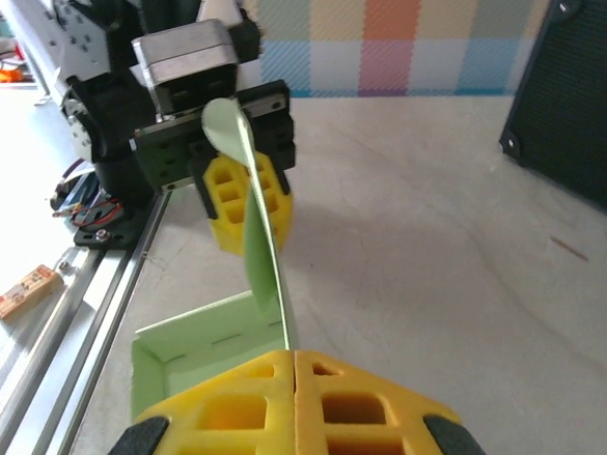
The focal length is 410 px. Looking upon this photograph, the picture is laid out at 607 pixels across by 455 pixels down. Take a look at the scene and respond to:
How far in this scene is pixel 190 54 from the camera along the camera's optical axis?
17.8 centimetres

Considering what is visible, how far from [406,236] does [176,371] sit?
272mm

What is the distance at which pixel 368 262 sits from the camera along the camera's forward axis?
16.49 inches

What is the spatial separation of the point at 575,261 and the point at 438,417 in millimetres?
434

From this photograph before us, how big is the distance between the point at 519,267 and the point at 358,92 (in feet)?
1.483

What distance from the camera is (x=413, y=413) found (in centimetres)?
6.5

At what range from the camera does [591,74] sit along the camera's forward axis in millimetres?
411

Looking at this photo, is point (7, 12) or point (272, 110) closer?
point (272, 110)

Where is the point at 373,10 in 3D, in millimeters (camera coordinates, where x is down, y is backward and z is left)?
(-347, -647, -111)

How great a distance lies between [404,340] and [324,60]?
0.523 m

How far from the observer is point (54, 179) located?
0.532 meters

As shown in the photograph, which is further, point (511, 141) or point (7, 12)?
point (511, 141)

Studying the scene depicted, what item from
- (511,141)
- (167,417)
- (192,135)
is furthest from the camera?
(511,141)

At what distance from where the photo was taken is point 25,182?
1.728 feet

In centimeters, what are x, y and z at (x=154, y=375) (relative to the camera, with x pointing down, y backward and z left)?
(10.3, -27.9, 10.4)

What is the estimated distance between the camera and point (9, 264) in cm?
42.1

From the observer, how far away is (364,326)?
1.195 ft

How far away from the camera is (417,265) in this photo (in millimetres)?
416

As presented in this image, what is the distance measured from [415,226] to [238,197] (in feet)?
0.920

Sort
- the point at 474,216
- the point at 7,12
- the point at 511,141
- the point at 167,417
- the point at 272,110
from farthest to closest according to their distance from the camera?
the point at 511,141, the point at 474,216, the point at 7,12, the point at 272,110, the point at 167,417

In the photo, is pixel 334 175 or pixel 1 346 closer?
pixel 1 346

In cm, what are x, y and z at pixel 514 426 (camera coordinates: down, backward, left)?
(14.5, -30.2, -15.3)

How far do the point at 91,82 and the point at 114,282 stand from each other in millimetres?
200
